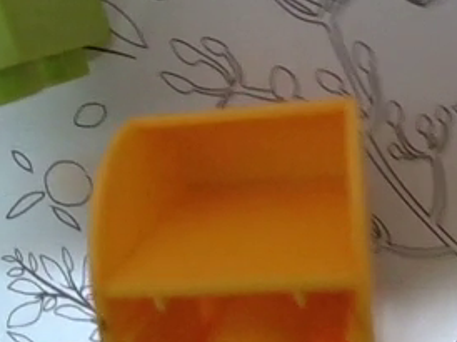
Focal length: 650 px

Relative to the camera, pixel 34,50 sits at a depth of 3.4 in.
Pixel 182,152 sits 4.2 in from the camera.
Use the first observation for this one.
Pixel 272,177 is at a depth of 4.2 in.
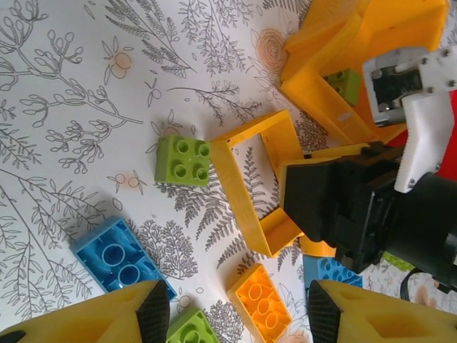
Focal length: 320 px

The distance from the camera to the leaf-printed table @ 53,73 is 7.3 in.
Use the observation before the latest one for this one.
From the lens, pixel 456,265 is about 4.3 in away.
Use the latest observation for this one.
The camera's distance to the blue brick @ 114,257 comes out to 7.3 in.
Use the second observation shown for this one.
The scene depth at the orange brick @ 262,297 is 9.9 in.
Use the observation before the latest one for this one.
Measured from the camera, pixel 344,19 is 4.0 in away.
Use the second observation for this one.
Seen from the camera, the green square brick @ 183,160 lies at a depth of 8.3 in.
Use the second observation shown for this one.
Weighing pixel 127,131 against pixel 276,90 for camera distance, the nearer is pixel 127,131.
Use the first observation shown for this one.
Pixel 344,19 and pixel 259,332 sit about 2.0 in from each other.
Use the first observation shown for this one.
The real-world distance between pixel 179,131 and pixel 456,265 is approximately 2.1 in.
